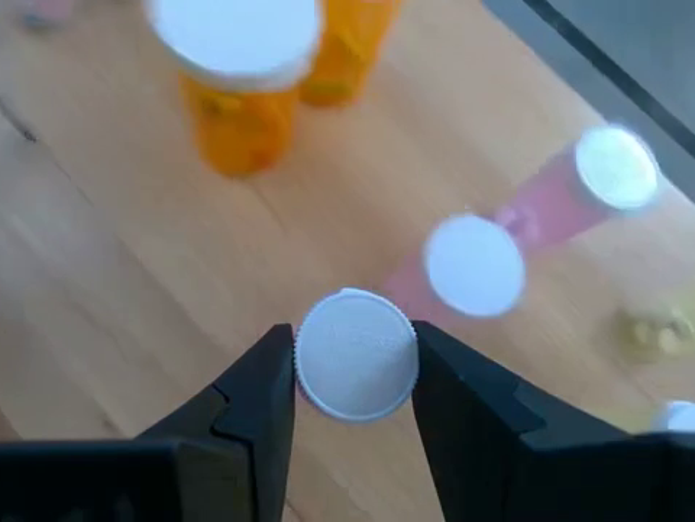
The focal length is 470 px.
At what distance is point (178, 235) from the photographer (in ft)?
0.55

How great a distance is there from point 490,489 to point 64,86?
19.5cm

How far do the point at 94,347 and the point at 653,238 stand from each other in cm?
30.5

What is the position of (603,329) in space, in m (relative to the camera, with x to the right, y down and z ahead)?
(0.101, 0.027, 0.194)

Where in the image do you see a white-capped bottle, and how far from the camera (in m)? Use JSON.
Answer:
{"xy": [356, 353], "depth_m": 0.095}

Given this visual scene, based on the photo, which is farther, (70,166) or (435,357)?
(70,166)

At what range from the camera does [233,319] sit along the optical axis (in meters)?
0.17

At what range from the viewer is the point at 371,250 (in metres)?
0.18

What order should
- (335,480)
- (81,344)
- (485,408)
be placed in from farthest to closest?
1. (81,344)
2. (335,480)
3. (485,408)

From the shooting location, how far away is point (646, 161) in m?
0.14

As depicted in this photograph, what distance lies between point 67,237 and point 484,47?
10.67 inches

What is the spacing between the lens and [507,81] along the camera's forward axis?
0.22 m

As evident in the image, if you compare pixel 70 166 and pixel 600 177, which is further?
pixel 70 166

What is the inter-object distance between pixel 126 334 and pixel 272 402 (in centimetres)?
25.3

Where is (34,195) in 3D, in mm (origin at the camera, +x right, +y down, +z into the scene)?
(-210, -44, 297)

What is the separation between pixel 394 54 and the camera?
209 mm

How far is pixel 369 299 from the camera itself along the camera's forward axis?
9.9 centimetres

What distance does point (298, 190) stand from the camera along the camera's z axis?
182mm
